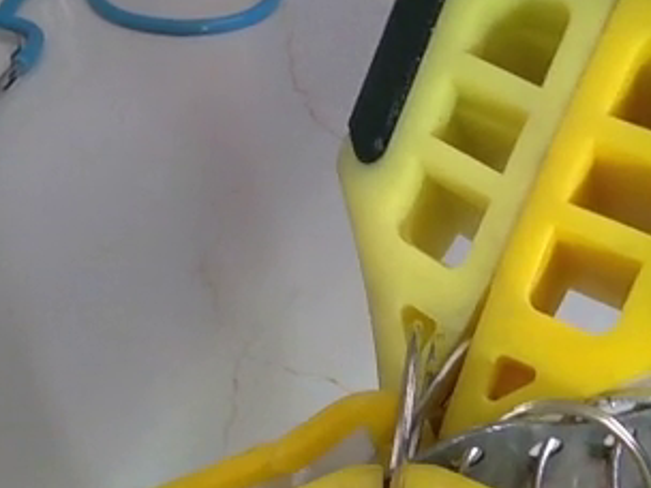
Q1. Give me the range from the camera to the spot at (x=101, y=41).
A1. ~0.47 m

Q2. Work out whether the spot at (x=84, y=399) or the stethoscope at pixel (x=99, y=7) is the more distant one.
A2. the stethoscope at pixel (x=99, y=7)

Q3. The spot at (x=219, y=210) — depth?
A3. ~0.37 m

